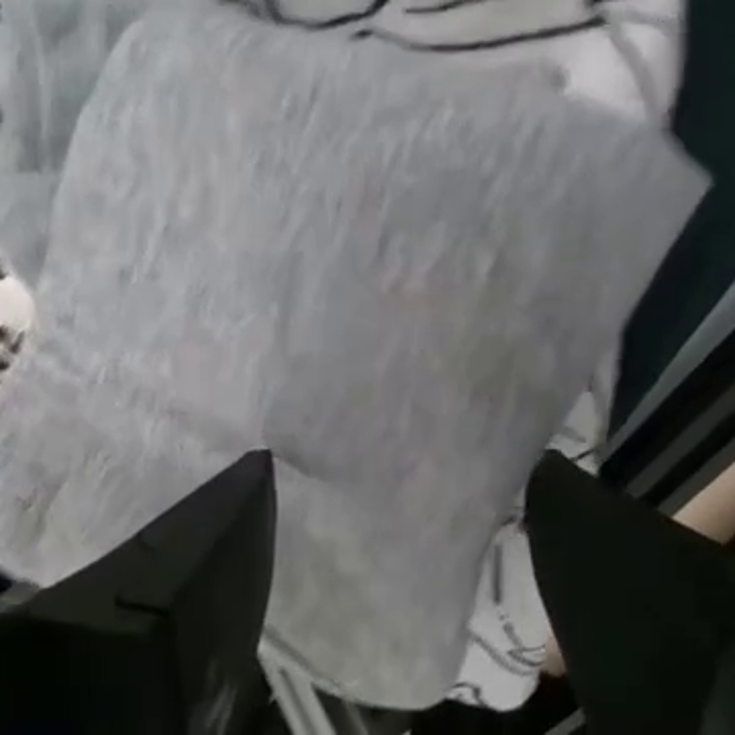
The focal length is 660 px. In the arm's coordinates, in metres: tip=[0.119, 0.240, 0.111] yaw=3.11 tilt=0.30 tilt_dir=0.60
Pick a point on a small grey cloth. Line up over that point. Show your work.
Small grey cloth: pixel (333, 307)
Where the gripper would land: (408, 434)
Gap right in the image ≈ -0.017 m
Gap up in the image ≈ 0.020 m
Image right, in the arm's axes = (cos(yaw), sin(yaw)) = (cos(3.11), sin(3.11)) = (-1.000, 0.032)
Image up, in the arm's axes = (-sin(yaw), cos(yaw)) = (-0.032, -1.000)
Move = gap right * image right + gap up * image up = -0.017 * (-1.000, 0.032) + 0.020 * (-0.032, -1.000) = (0.016, -0.021) m
Goal = tip + move = (0.119, 0.240) + (0.016, -0.021) = (0.135, 0.219) m
Length of the move = sqrt(0.016^2 + (-0.021)^2) = 0.026 m
Already lined up (within 0.02 m)? 0.026 >= 0.02, so no
